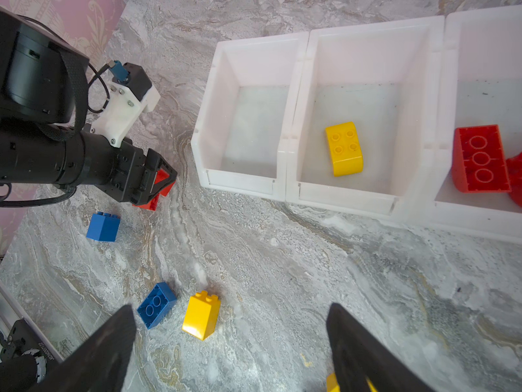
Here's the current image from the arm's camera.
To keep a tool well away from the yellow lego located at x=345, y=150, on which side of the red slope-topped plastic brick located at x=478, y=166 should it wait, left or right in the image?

Right.

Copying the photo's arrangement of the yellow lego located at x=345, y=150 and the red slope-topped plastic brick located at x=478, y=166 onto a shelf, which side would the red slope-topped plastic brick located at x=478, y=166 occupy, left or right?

Right.

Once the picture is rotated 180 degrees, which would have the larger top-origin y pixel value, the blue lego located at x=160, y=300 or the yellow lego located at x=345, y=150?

The yellow lego.

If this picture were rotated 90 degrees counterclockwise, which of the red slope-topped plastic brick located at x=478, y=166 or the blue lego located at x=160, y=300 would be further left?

The red slope-topped plastic brick.

